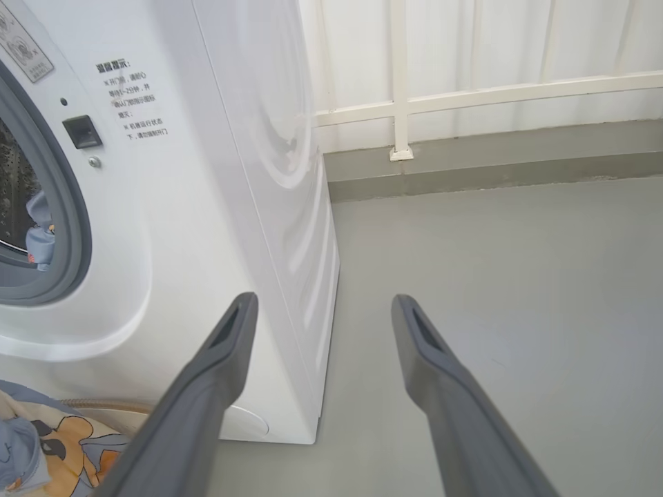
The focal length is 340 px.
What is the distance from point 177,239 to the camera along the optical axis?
0.25 meters

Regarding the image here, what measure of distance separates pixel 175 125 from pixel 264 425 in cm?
35.3

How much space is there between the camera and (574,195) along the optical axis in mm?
818

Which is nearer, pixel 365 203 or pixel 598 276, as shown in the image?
pixel 598 276

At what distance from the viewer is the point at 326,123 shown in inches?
35.84

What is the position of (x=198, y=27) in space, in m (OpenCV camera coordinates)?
(-0.084, -0.140, 0.204)

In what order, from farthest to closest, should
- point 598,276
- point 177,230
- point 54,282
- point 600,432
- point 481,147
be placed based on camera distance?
1. point 481,147
2. point 598,276
3. point 600,432
4. point 54,282
5. point 177,230

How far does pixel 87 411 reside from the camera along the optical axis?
0.38m

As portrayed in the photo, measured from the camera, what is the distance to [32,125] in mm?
219

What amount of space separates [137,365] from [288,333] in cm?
17.1

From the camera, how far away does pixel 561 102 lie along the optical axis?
95.4 cm

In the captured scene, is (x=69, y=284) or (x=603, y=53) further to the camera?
(x=603, y=53)

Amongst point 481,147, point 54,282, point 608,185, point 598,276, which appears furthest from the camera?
point 481,147

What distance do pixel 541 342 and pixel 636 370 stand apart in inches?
4.45

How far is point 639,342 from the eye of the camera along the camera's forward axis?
0.48 meters

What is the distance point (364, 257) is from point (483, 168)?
415 mm

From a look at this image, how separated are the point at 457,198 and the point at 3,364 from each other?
0.94 metres

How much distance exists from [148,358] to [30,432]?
118 millimetres

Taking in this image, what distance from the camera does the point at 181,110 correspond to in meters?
0.19

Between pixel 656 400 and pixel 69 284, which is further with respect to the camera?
pixel 656 400

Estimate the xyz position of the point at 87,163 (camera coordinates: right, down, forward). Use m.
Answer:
(-0.180, -0.063, 0.235)

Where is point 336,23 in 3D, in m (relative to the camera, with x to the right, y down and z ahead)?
(0.014, -0.558, 0.816)

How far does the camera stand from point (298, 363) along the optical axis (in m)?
0.38
